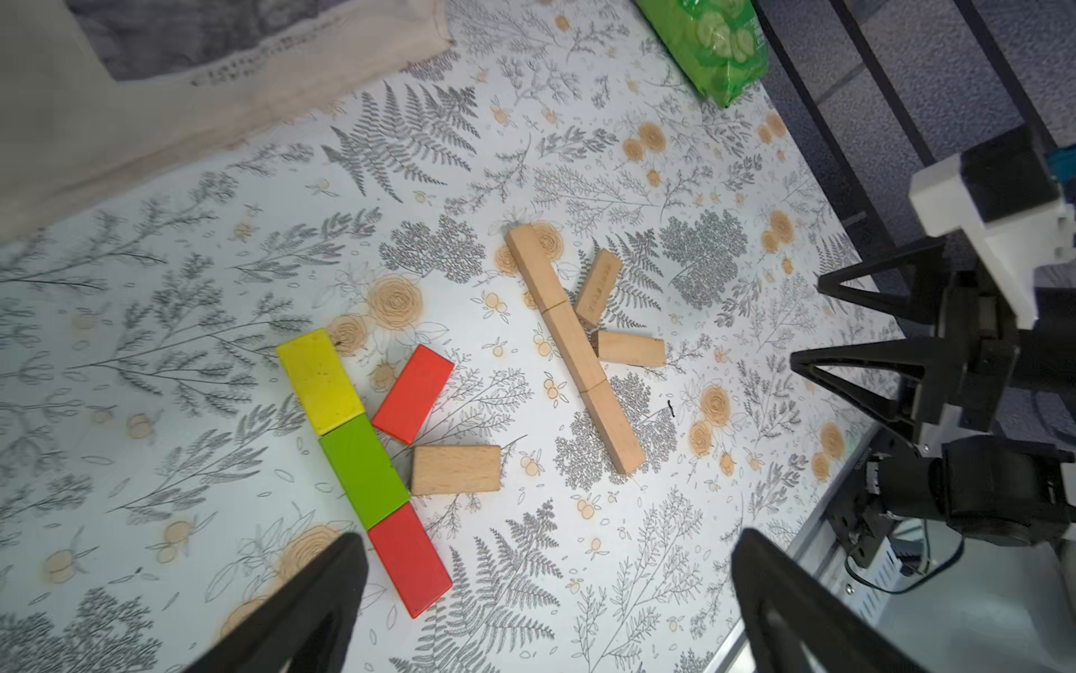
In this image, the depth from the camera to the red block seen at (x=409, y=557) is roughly 9.2 inches.
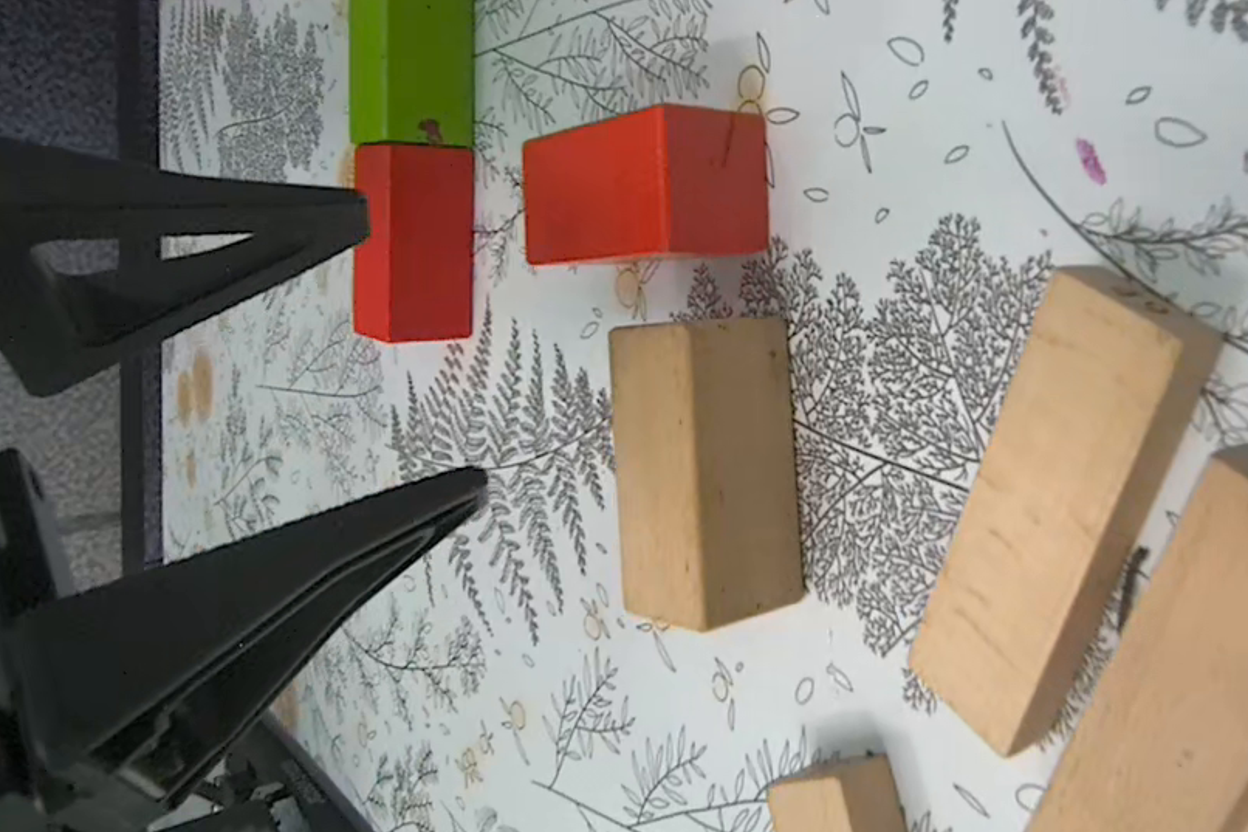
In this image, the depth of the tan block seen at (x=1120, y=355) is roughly 6.2 inches.
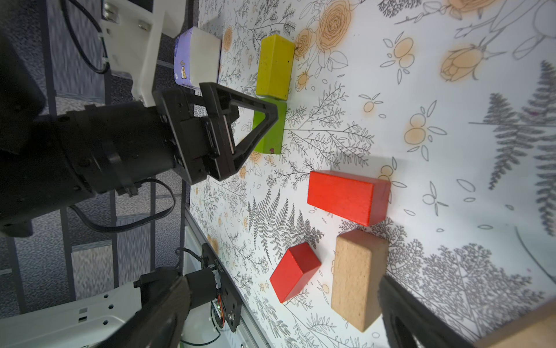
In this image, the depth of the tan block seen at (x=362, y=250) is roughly 5.5 inches.
